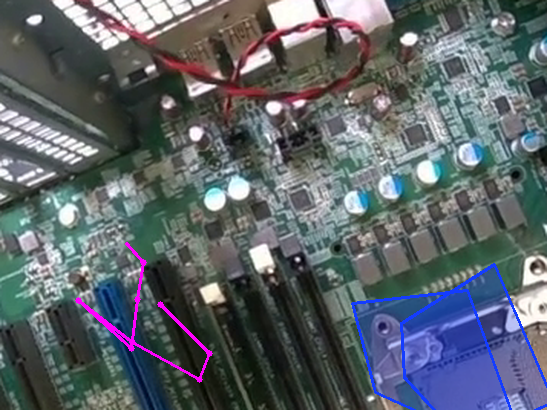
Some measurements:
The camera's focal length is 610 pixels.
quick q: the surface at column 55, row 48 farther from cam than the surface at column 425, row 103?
no

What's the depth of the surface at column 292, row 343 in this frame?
21.4cm

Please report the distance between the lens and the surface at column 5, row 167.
19.6cm

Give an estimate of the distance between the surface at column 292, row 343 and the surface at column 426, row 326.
4.8cm

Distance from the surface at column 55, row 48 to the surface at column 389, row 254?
12.6cm

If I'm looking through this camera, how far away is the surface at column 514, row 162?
21.7cm

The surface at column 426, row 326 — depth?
21.1cm

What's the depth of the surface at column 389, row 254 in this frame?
21.2cm

